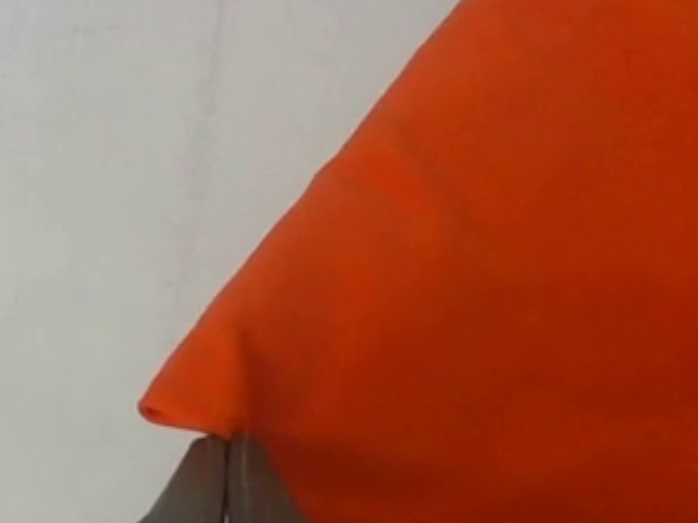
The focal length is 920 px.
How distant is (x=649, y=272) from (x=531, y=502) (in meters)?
0.056

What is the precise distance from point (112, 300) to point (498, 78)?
0.284 metres

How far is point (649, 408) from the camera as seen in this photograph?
7.37 inches

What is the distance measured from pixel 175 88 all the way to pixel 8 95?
0.383 ft

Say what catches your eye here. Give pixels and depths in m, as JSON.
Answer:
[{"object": "bright orange t-shirt", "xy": [604, 253], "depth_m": 0.196}]

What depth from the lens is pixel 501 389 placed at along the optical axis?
0.180 m

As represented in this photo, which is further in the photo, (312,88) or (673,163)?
(312,88)

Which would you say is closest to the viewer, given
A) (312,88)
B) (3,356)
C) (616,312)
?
(616,312)

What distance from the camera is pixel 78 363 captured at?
0.447 meters

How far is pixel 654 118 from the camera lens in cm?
20.9

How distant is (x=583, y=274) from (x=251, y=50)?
28.2 centimetres

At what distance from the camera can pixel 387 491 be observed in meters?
0.161

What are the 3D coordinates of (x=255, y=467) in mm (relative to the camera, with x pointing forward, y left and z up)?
(125, 13, -29)

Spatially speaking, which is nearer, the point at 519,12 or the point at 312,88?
the point at 519,12

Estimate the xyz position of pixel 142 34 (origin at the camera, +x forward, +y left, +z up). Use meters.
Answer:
(0.470, 0.105, 0.115)

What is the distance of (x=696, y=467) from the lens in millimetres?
185

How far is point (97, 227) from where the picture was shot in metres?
0.459

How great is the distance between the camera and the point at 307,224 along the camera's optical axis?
0.184 m
